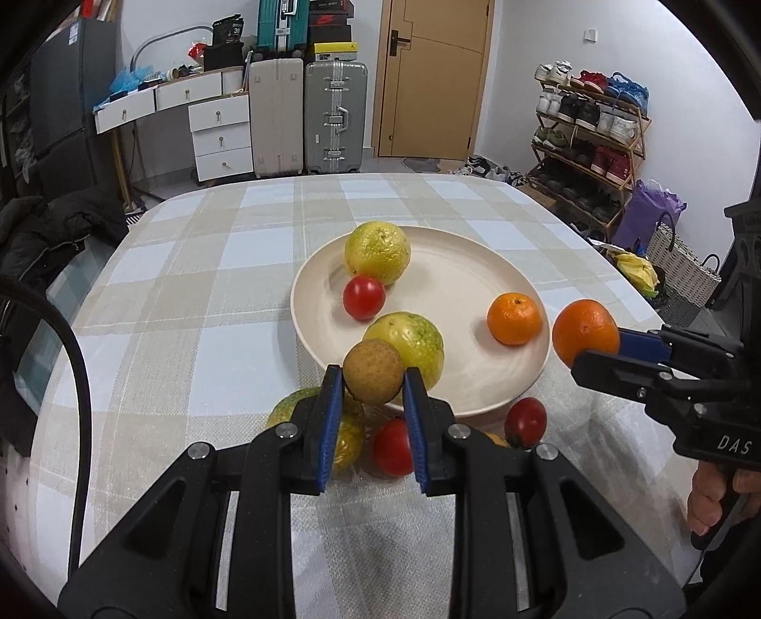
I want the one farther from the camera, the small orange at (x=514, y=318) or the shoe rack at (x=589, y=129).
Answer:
the shoe rack
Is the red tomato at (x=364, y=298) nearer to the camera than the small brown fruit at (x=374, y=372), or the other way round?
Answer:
the small brown fruit
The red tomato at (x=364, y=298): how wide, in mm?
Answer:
roughly 37 mm
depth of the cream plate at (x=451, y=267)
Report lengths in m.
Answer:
roughly 0.328 m
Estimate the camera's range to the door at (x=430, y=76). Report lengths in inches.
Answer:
roughly 95.6 in
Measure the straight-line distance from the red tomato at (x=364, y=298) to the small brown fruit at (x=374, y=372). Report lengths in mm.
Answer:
roughly 131 mm
